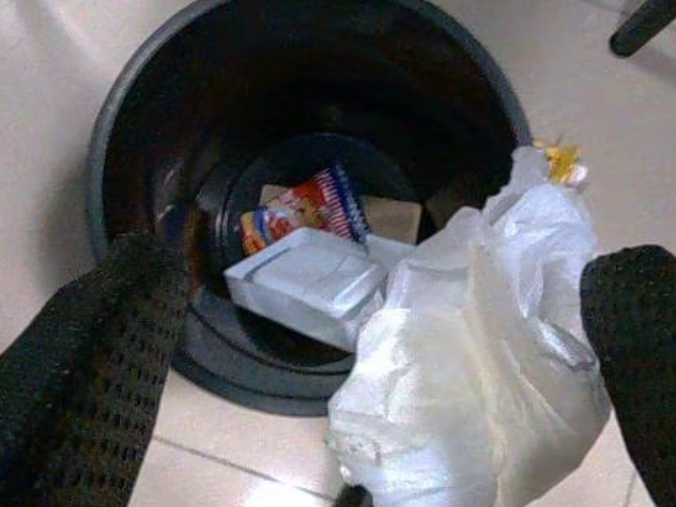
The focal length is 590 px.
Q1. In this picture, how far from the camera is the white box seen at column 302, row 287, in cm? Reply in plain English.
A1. From the viewpoint of this photo, the white box seen at column 302, row 287 is 48.9 cm away.

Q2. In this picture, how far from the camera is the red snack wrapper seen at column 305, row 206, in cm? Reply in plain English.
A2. From the viewpoint of this photo, the red snack wrapper seen at column 305, row 206 is 59.1 cm away.

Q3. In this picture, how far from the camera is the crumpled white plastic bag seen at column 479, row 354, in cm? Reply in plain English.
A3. From the viewpoint of this photo, the crumpled white plastic bag seen at column 479, row 354 is 11.2 cm away.

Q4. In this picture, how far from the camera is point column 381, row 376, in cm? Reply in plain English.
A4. From the viewpoint of this photo, point column 381, row 376 is 11.8 cm away.

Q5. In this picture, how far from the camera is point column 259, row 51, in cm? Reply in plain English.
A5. From the viewpoint of this photo, point column 259, row 51 is 40.5 cm away.

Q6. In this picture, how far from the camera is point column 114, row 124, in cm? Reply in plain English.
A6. From the viewpoint of this photo, point column 114, row 124 is 34.2 cm away.

